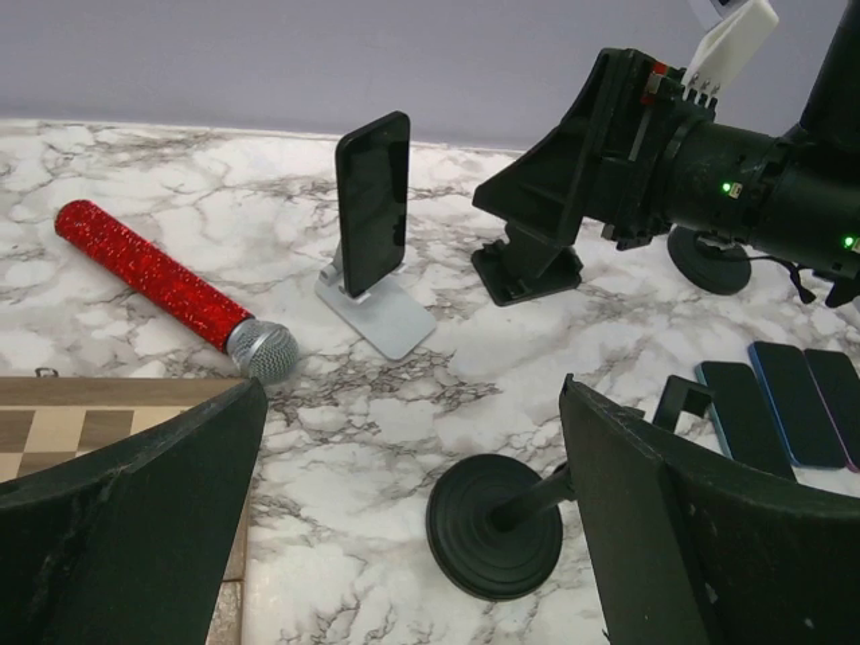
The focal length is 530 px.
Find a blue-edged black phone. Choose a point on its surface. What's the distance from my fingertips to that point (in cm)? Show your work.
Where the fingertips would meet: pixel (411, 395), depth ≈ 14.9 cm
Blue-edged black phone: pixel (813, 446), depth ≈ 54.8 cm
Forward = object depth - fingertip depth = 54.8 - 14.9 = 39.9 cm
Right of the fingertips ≈ 40.6 cm
Down from the fingertips ≈ 10.5 cm
Total distance = sqrt(forward^2 + right^2 + down^2) = sqrt(39.9^2 + 40.6^2 + 10.5^2) = 57.9 cm
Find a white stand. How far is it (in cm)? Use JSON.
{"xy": [383, 315], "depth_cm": 49.5}
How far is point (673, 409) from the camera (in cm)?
25.4
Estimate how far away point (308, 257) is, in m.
0.515
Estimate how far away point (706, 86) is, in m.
0.278
